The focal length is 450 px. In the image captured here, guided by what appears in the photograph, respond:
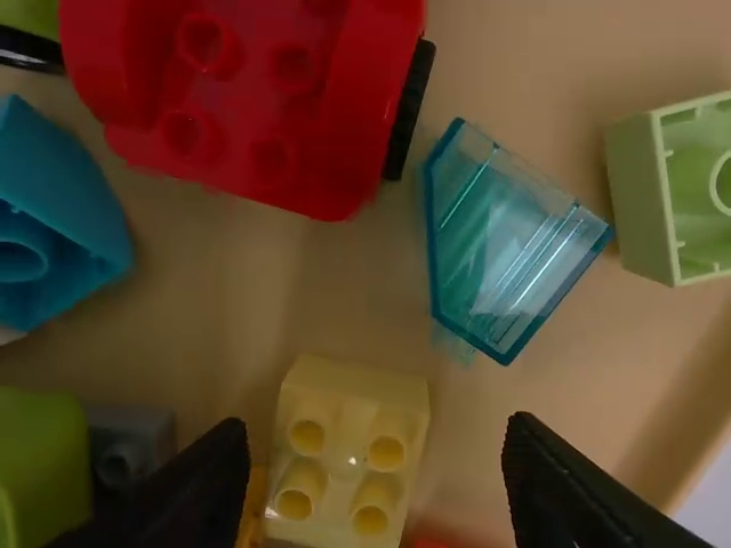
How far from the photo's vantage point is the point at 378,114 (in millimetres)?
73

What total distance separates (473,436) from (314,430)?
4.3cm

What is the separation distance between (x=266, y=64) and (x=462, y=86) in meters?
0.044

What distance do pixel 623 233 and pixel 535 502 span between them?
0.195 ft

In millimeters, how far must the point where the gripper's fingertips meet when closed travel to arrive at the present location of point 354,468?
7

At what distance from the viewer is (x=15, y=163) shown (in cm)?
8.6

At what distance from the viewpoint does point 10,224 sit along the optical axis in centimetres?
8.7

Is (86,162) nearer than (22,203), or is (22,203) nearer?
(22,203)

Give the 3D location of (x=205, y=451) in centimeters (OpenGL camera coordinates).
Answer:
(-2.9, -2.9, -7.5)

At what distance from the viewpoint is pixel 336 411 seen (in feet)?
0.303

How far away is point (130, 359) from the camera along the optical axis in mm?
115

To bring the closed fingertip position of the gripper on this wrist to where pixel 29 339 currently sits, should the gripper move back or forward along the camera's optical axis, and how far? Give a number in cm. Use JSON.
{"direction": "forward", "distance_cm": 2.2}

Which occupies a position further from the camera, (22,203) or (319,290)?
(319,290)

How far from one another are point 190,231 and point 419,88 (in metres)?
0.064

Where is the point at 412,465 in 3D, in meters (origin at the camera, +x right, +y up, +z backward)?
(0.008, -0.039, -0.093)

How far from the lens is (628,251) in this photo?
97mm

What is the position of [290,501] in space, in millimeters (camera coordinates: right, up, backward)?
(-18, -47, -94)

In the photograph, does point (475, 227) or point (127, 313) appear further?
point (127, 313)

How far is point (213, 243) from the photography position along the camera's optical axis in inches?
4.24

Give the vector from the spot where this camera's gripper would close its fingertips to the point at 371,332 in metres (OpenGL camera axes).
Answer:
(-0.001, 0.021, -0.015)

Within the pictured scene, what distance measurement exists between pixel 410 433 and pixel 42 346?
0.325ft

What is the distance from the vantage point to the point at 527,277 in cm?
7.8

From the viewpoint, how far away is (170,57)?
3.09 inches

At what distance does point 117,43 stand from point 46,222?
0.124 feet

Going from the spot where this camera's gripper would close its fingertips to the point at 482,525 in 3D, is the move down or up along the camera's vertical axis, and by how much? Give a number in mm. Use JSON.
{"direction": "down", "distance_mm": 31}
